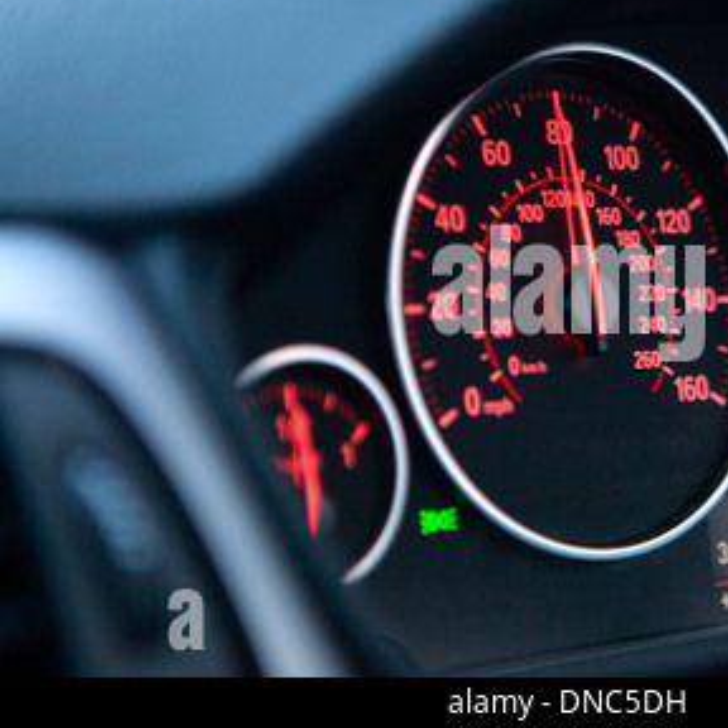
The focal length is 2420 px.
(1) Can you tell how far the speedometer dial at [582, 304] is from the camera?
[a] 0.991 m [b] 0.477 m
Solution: [b] 0.477 m
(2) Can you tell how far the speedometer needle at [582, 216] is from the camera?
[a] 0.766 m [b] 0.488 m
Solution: [b] 0.488 m
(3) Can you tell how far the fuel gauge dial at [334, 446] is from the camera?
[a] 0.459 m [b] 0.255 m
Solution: [a] 0.459 m
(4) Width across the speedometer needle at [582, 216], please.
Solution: 0.004 m
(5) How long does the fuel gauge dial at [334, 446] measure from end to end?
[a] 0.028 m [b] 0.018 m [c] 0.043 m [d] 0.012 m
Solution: [c] 0.043 m
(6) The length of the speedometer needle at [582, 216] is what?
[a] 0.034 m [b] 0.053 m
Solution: [b] 0.053 m
